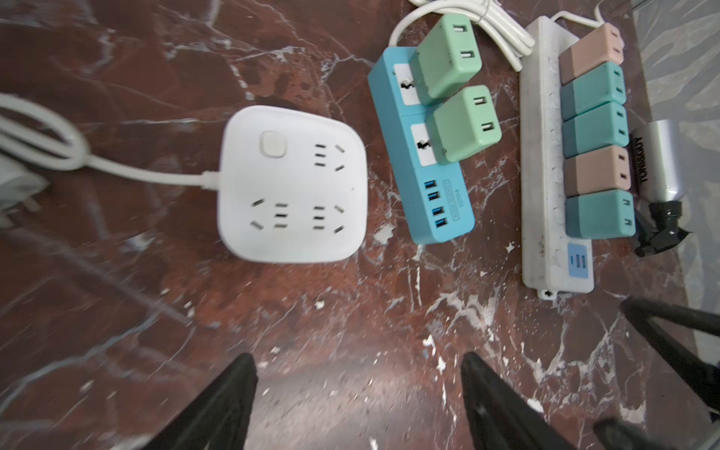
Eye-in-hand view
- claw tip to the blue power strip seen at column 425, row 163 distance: 163 mm
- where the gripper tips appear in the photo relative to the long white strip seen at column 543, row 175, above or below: below
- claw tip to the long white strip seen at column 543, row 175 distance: 287 mm
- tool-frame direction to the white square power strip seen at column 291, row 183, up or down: up
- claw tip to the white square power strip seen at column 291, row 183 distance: 116 mm
